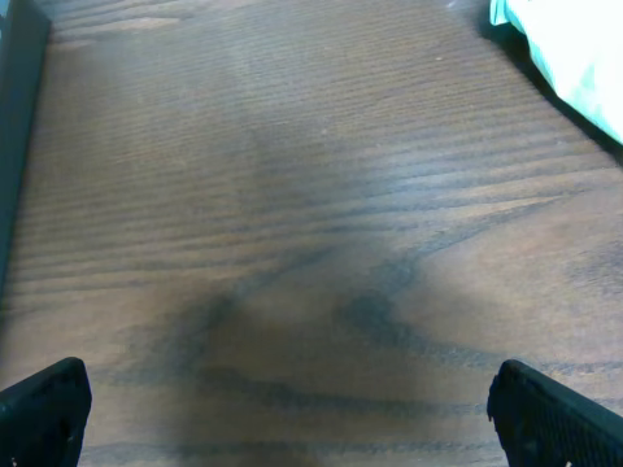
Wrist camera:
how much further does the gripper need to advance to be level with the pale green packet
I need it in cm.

about 12.7 cm

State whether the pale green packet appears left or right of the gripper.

right

